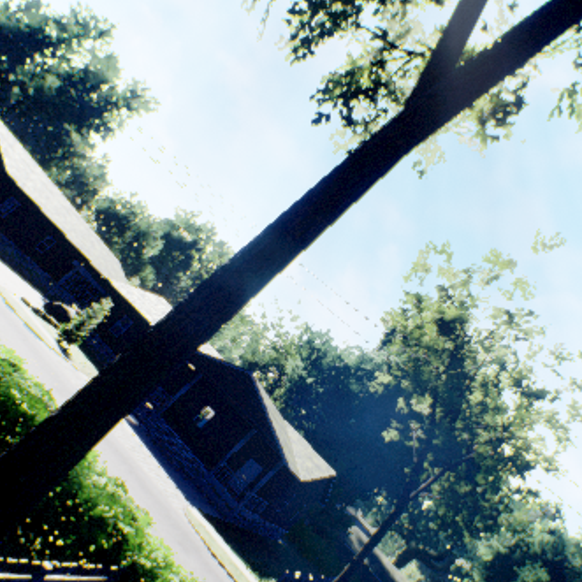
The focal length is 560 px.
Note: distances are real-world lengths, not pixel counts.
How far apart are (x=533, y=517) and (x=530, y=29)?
73459mm

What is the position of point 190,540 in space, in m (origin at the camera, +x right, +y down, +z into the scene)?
(-3.62, 9.13, 19.81)

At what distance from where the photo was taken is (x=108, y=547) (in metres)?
8.99

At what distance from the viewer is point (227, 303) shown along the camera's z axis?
674 cm

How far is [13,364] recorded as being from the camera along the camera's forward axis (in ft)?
38.6

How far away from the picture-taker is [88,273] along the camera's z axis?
4776 centimetres

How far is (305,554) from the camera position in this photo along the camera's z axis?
1972 inches

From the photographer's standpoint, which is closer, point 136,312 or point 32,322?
point 32,322

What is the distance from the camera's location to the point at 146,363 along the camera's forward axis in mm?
6514

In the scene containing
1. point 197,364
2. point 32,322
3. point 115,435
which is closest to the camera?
point 115,435

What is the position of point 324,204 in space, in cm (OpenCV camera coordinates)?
(42, -101, 696)

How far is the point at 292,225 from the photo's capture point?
271 inches

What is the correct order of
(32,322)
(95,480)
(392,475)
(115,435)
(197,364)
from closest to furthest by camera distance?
(95,480) < (115,435) < (32,322) < (197,364) < (392,475)

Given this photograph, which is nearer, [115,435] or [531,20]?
[531,20]

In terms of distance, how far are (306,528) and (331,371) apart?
1519 cm

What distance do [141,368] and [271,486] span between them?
3065cm

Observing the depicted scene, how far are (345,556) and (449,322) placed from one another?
4313cm

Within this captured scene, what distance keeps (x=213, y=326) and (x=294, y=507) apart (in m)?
35.9

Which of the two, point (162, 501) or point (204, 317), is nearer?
point (204, 317)

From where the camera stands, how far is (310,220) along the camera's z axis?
22.7 feet

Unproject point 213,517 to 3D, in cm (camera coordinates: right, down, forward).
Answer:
(-388, 1155, 2762)

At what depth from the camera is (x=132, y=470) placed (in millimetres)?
21262

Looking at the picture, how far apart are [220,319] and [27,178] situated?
4265 cm
